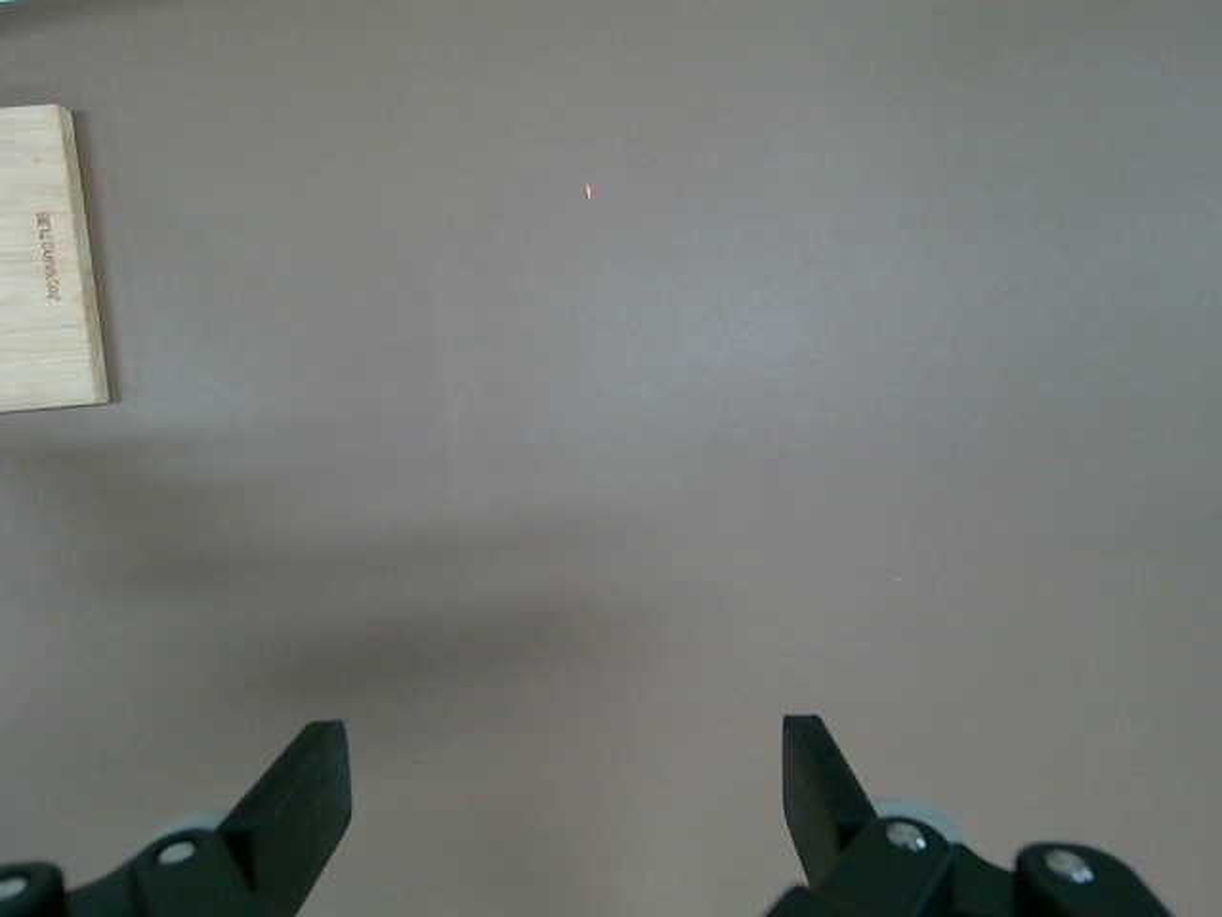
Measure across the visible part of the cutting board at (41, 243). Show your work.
Real span ≈ 23.9 cm
Edges: (31, 108), (54, 405)
Apparent span = √((54 - 31)² + (405 - 108)²) = 298 px
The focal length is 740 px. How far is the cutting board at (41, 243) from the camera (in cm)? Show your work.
Depth = focal length × real span / apparent span = 740 × 23.9 / 298 = 59.3 cm
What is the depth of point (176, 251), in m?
0.607
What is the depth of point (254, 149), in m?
0.603
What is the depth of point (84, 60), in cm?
60.1
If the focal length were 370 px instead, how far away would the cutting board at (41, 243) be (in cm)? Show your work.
Depth = focal length × real span / apparent span = 370 × 23.9 / 298 = 29.7 cm
